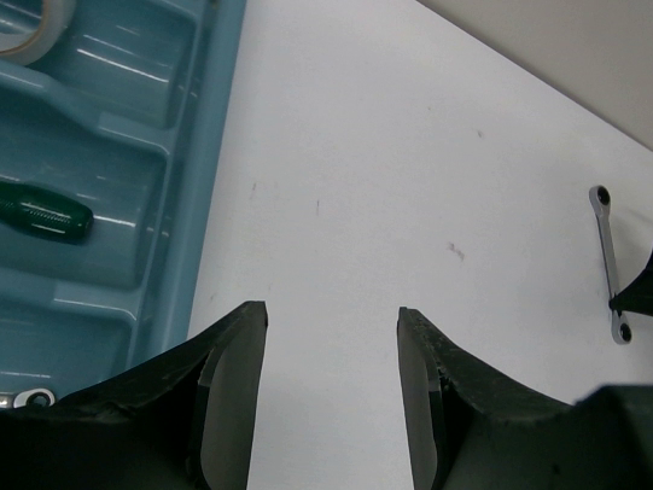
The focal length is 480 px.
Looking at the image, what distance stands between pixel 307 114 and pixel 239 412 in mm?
401

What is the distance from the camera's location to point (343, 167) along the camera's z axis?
0.482 m

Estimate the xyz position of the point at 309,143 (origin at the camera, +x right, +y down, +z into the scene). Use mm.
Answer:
(-16, -100, 470)

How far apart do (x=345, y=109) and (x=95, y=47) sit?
0.234 meters

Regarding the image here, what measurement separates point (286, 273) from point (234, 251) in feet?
0.164

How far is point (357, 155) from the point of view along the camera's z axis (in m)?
0.495

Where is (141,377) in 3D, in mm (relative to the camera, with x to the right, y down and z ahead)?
(-33, 24, 86)

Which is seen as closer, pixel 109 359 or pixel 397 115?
pixel 109 359

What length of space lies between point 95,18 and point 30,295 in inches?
8.72

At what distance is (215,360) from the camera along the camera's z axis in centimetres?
9.5

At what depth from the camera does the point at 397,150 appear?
20.55 inches

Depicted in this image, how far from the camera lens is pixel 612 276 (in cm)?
65.1

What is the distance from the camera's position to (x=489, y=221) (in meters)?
0.564

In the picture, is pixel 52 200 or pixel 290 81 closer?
pixel 52 200

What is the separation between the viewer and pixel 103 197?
1.171 feet

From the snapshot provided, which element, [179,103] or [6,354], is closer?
[6,354]

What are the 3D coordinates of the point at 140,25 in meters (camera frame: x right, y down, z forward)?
(-0.146, -0.172, 0.384)

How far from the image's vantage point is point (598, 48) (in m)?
0.624

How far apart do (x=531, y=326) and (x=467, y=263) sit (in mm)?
119

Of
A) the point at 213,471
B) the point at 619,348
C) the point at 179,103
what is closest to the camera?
the point at 213,471

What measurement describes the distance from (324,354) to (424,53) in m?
0.387

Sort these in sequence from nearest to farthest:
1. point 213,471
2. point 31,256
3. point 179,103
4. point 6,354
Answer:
point 213,471 → point 6,354 → point 31,256 → point 179,103

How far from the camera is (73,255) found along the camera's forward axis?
34.2 centimetres
